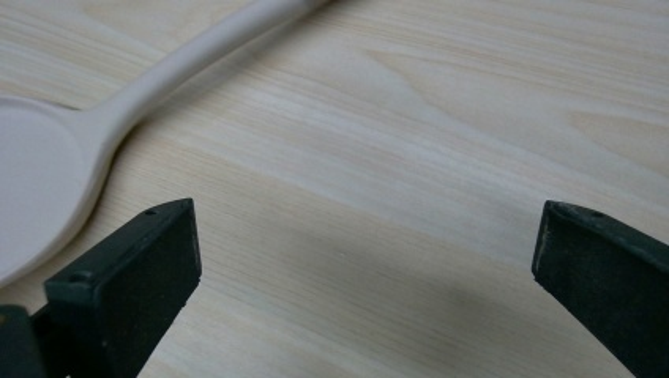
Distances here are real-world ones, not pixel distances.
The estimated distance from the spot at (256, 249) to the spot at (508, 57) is 13.1 centimeters.
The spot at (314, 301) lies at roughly 12.7 centimeters from the camera.
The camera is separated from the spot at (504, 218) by 12.5 centimeters.
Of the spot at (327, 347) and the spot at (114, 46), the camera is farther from the spot at (114, 46).
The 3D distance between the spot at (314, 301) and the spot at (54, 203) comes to 12.9 centimeters.
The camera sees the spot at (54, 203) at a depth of 15.5 centimeters.
